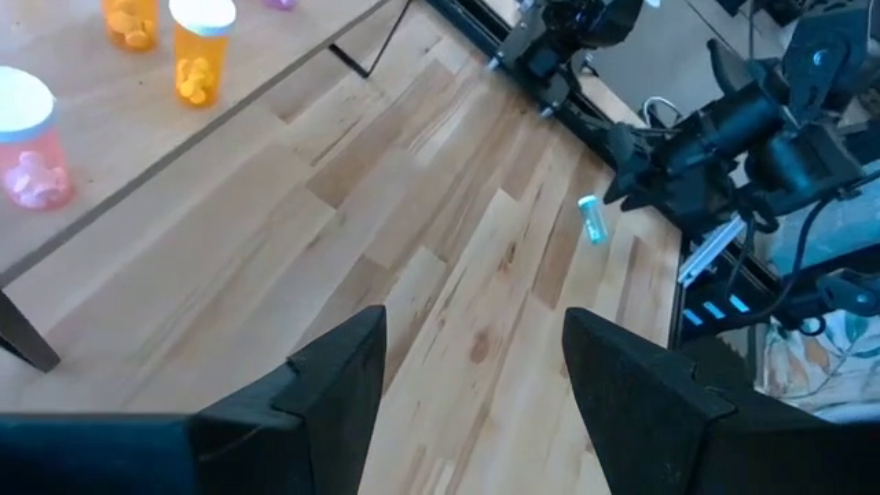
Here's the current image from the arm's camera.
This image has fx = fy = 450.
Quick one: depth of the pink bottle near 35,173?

17 cm

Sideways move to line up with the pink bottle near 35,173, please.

17 cm left

